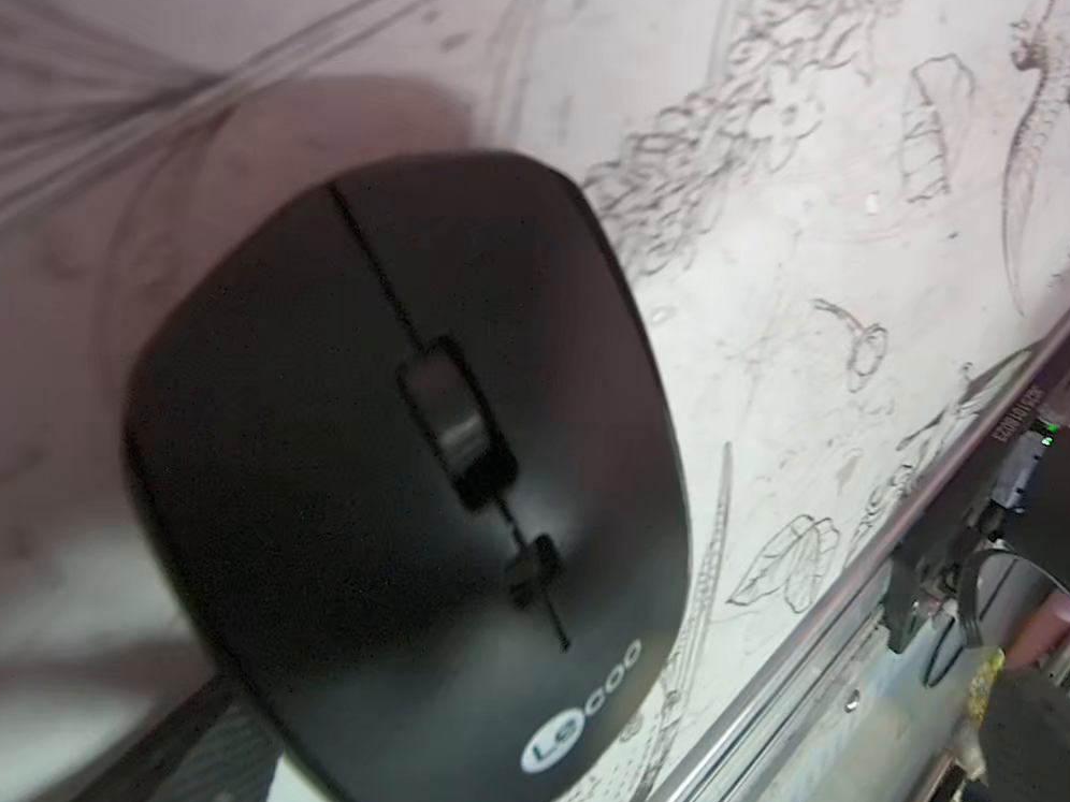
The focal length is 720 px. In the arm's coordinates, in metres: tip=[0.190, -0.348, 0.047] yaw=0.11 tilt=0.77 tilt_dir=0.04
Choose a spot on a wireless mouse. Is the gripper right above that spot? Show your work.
Wireless mouse: pixel (409, 501)
Where the gripper would land: (481, 544)
Offset right in the picture ≈ -0.021 m
Offset up in the picture ≈ 0.042 m
Picture right, in the arm's axes = (cos(yaw), sin(yaw)) = (cos(0.11), sin(0.11)) = (0.994, 0.110)
Picture up, in the arm's axes = (-sin(yaw), cos(yaw)) = (-0.110, 0.994)
Move = offset right × picture right + offset up × picture up = -0.021 × (0.994, 0.110) + 0.042 × (-0.110, 0.994) = (-0.025, 0.039) m
New position = tip + move = (0.190, -0.348) + (-0.025, 0.039) = (0.165, -0.309) m
Distance to move = √((-0.025)² + 0.039²) = 0.046 m
Lined up (within 0.02 m)? 0.046 ≥ 0.02, so no
